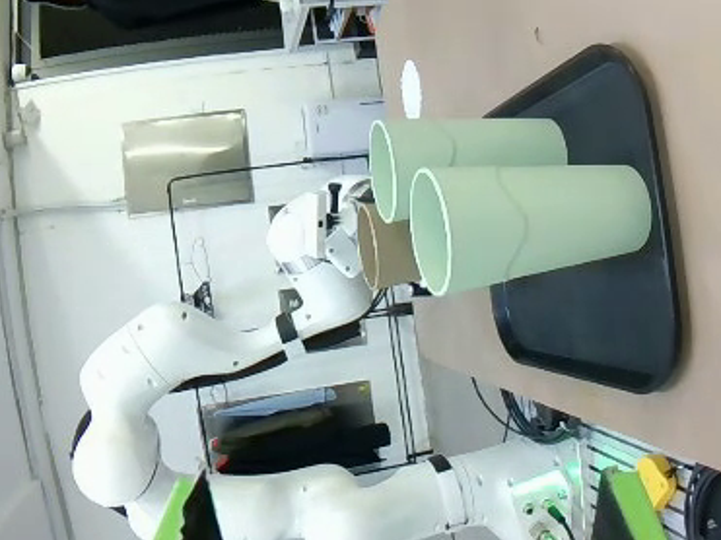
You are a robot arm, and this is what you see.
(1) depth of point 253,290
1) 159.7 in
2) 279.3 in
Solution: 1
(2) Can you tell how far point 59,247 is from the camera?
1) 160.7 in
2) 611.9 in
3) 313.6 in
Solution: 1
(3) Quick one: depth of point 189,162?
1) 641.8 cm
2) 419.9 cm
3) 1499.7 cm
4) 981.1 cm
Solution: 2
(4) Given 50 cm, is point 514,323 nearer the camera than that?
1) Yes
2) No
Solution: 2
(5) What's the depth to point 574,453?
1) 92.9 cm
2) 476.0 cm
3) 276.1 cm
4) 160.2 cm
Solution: 1
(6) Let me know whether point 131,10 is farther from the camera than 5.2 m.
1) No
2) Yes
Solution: 1
